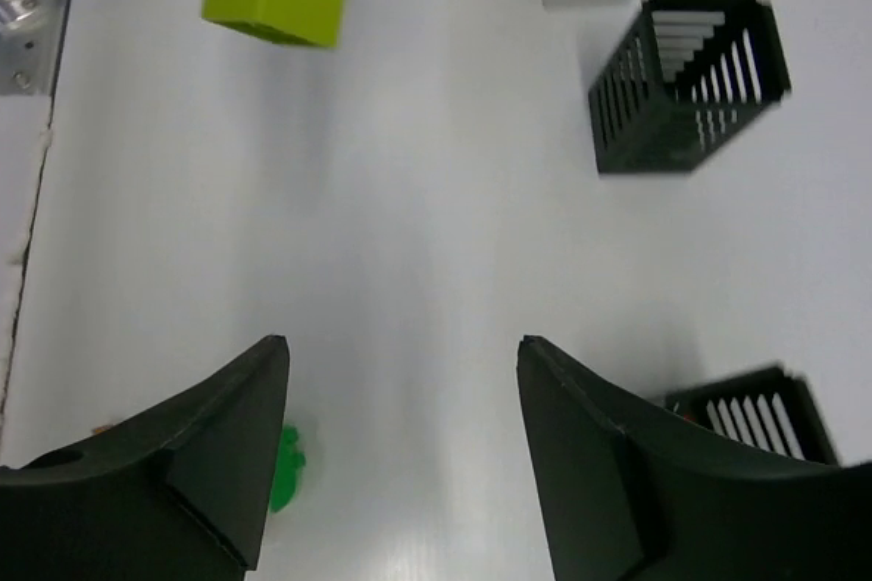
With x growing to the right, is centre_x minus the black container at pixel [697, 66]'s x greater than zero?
no
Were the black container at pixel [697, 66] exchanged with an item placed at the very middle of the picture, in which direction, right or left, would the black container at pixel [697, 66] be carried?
left
